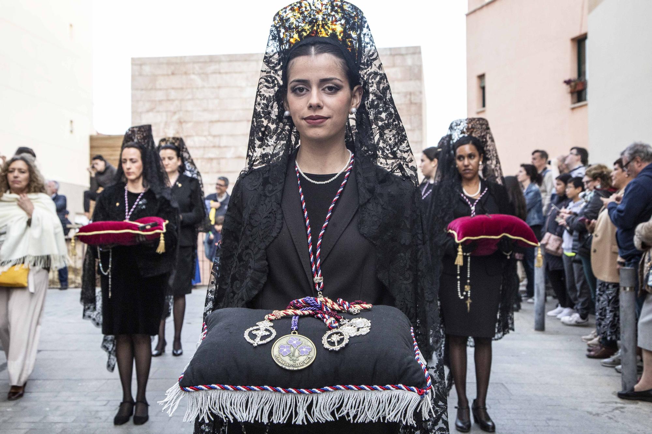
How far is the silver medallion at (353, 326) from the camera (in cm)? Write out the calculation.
Endpoints: (339, 329), (371, 324)
Actual size ~ 9.7 cm
Size in the image = sqrt((371 - 339)**2 + (329 - 324)**2) = 32 px
Focal length ~ 610 px
Depth = focal length * actual size / size in the image = 610 * 9.7 / 32 = 184.9 cm
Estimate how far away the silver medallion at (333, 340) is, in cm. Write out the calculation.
Endpoints: (322, 339), (348, 339)
Actual size ~ 7.8 cm
Size in the image = 348 - 322 = 26 px
Depth = focal length * actual size / size in the image = 610 * 7.8 / 26 = 183.0 cm
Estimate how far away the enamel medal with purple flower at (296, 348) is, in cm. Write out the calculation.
Endpoints: (271, 350), (316, 350)
Actual size ~ 12.9 cm
Size in the image = 316 - 271 = 45 px
Depth = focal length * actual size / size in the image = 610 * 12.9 / 45 = 174.9 cm
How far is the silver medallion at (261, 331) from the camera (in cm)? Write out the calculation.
Endpoints: (247, 341), (273, 324)
Actual size ~ 9.3 cm
Size in the image = sqrt((273 - 247)**2 + (341 - 324)**2) = 31 px
Depth = focal length * actual size / size in the image = 610 * 9.3 / 31 = 183.0 cm
